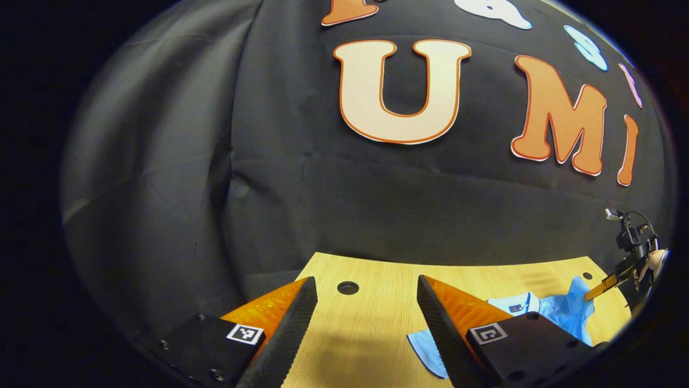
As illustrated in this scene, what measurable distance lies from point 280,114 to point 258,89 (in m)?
0.10

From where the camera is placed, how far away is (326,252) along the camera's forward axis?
635 millimetres

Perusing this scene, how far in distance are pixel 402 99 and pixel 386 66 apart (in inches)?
4.14

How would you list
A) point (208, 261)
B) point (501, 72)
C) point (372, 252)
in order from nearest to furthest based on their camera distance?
1. point (501, 72)
2. point (208, 261)
3. point (372, 252)

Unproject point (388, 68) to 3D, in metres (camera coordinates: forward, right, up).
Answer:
(0.401, 0.095, 0.342)

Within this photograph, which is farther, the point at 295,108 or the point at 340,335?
the point at 295,108

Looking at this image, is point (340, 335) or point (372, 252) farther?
point (372, 252)

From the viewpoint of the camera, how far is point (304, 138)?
538mm

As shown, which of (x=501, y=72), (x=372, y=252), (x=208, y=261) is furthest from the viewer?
(x=372, y=252)

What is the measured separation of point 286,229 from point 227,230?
0.18 meters

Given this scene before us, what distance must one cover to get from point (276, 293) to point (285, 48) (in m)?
0.63

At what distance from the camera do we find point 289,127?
51.7 cm

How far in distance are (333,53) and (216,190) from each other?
497mm

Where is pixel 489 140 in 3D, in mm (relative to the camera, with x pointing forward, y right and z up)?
(369, 324, 143)

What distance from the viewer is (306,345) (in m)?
0.30

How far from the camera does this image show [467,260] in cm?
50.3

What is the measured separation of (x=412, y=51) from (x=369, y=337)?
0.73 meters

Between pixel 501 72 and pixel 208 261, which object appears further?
pixel 208 261

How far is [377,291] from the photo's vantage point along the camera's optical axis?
0.47 meters

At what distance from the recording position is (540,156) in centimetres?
31.7

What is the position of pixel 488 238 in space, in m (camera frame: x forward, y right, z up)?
(0.455, 0.394, -0.141)

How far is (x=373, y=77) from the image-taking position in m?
0.42

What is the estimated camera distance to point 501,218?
422mm
